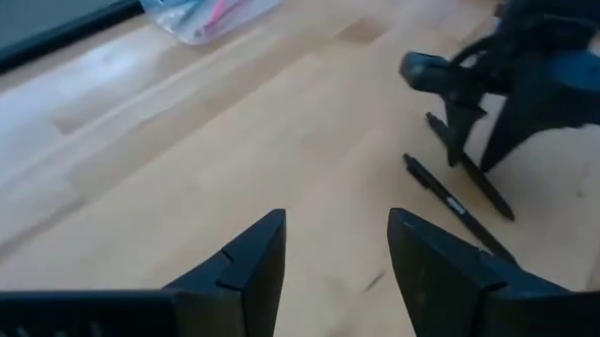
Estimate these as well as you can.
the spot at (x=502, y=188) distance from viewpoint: 34.1 cm.
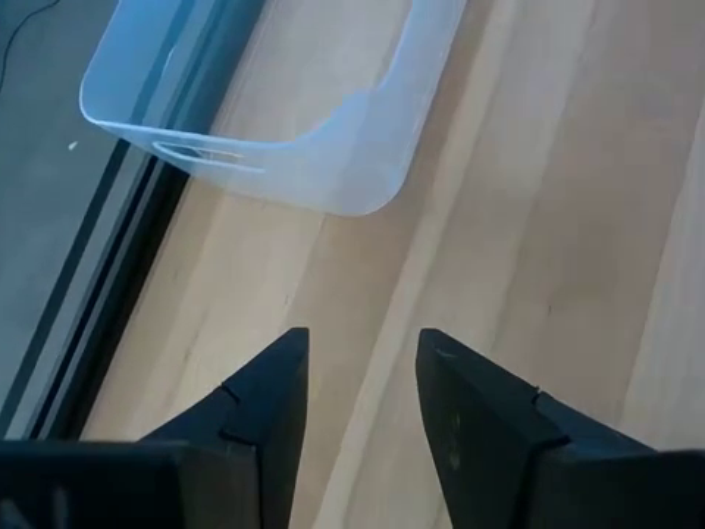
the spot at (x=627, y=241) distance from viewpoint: 19.0 cm.
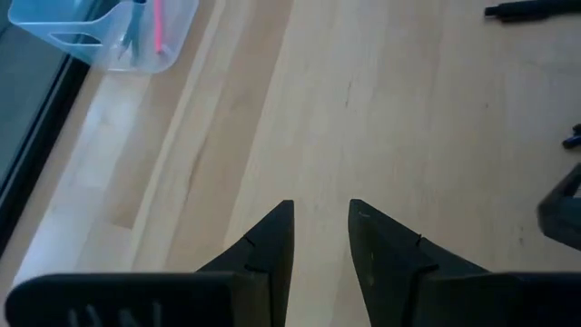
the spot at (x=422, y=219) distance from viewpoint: 21.0 cm.
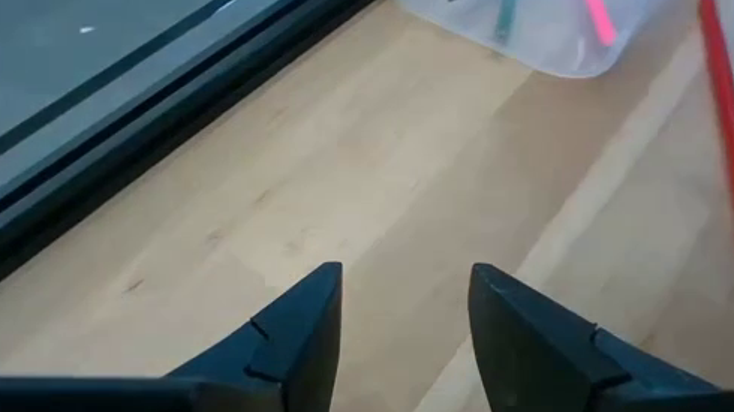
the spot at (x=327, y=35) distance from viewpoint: 25.9 cm.
